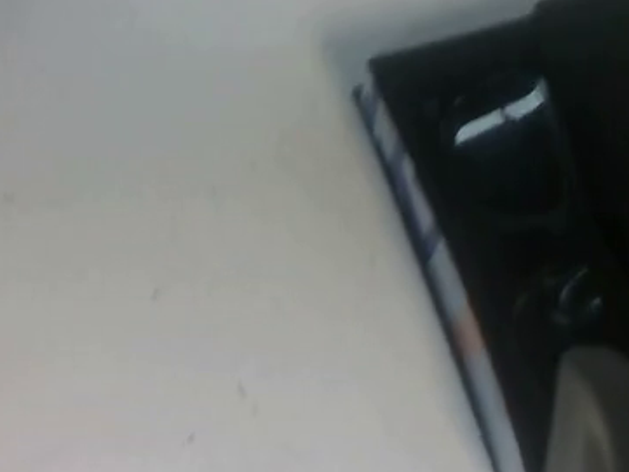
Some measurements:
Give a pixel on the case, and its distance along the optical axis in cm. (Use 'missing' if it's out of view.)
436,251, 35.2 centimeters

For this image, determine the depth of the point at 420,415. (Unit: cm) Digits only.
36.2

What depth would a depth sensor at the camera report for the point at 290,216, in cm? Digits only.
37.8

